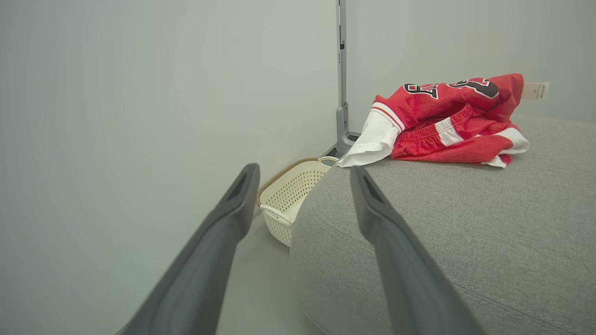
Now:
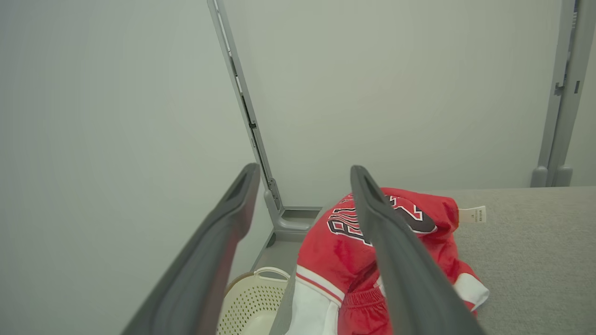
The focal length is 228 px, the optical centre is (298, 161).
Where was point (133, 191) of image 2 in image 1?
[254, 54]
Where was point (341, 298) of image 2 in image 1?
[401, 128]
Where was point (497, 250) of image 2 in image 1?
[551, 139]
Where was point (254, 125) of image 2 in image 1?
[343, 46]
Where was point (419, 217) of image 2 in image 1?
[485, 84]
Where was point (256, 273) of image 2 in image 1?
[319, 160]
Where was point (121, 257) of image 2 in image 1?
[239, 97]
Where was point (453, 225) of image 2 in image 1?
[514, 96]
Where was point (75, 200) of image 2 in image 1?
[222, 41]
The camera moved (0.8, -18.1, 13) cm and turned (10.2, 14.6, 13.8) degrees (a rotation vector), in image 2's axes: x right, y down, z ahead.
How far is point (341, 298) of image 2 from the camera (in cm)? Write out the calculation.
Match in image 1: (401, 128)
Lens distortion: small
Corrected for the turn = (401, 128) rotated by (-10.2, -14.6, -13.8) degrees = (331, 155)
Disparity in y = 155 - 298 = -143 px
Pixels from centre = 155 - 161 = -6 px
Depth = (focal length · move down - pixels from centre · move ahead) / disparity = (228 · (-18.1) - (-6) · 13) / (-143) = (-4126.8 - (-78)) / (-143) = -4048.8 / (-143) = 28.3 cm
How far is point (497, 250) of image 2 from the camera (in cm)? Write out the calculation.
Match in image 1: (551, 139)
Lens distortion: too large to triangulate
Depth by eye ≈ 32.1 cm
